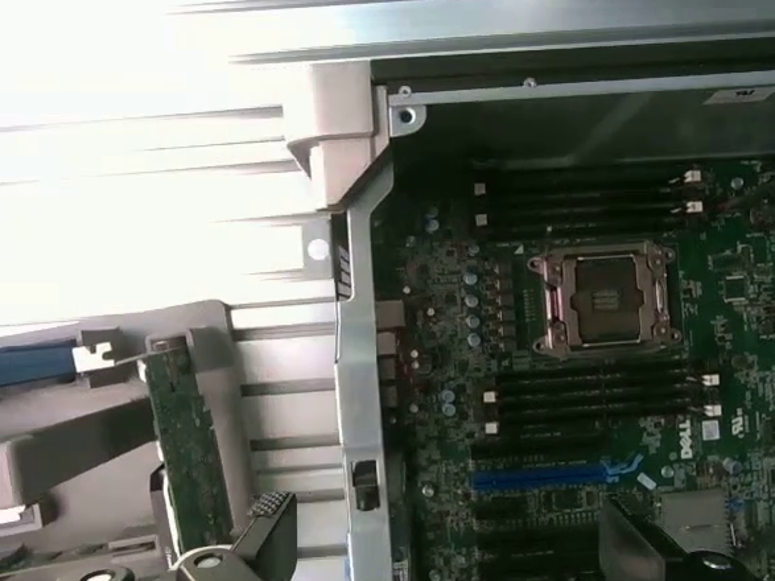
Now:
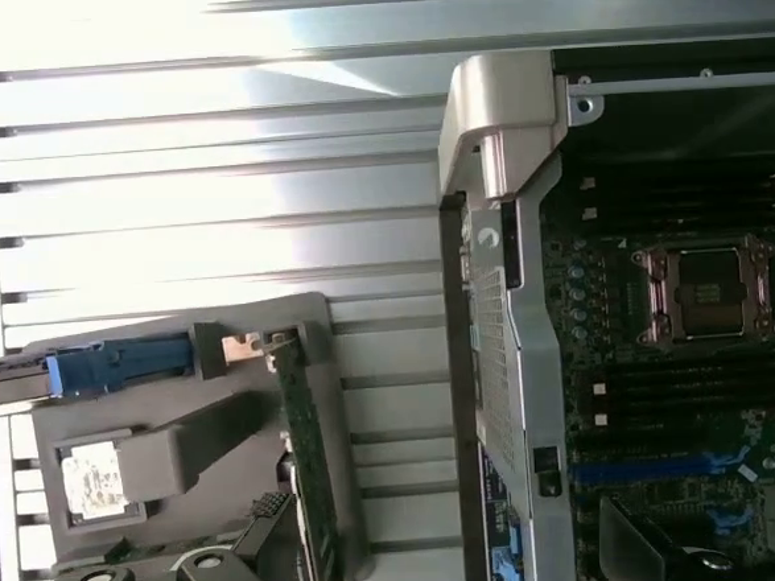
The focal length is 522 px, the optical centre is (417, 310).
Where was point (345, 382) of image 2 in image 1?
[245, 389]
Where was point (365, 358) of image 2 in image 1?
[268, 364]
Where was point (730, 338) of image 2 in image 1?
[627, 346]
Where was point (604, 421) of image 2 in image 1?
[494, 430]
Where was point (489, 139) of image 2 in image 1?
[313, 150]
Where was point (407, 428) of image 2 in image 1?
[307, 435]
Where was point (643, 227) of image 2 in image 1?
[540, 234]
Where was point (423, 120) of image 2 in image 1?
hidden
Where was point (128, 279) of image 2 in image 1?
[29, 286]
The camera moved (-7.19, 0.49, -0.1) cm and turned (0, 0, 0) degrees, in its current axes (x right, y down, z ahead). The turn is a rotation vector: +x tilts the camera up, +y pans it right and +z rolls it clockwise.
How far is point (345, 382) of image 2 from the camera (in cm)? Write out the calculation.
Same point in image 1: (245, 389)
Lens distortion: small
With the camera's turn undone = (245, 389) rotated by (0, 0, 0) degrees = (245, 389)
Shift in x = 245 - 345 = -100 px
Pixels from centre = 245 - 417 = -172 px
Depth = (focal length * move right - pixels from centre * move ahead) / shift = (522 * (-7.19) - (-172) * (-0.1)) / (-100) = (-3753.18 - 17.2) / (-100) = -3770.38 / (-100) = 37.7 cm
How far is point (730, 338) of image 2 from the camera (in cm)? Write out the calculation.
Same point in image 1: (627, 346)
Lens distortion: small
With the camera's turn undone = (627, 346) rotated by (0, 0, 0) degrees = (627, 346)
Shift in x = 627 - 730 = -103 px
Pixels from centre = 627 - 417 = 210 px
Depth = (focal length * move right - pixels from centre * move ahead) / shift = (522 * (-7.19) - 210 * (-0.1)) / (-103) = (-3753.18 - (-21)) / (-103) = -3732.18 / (-103) = 36.2 cm
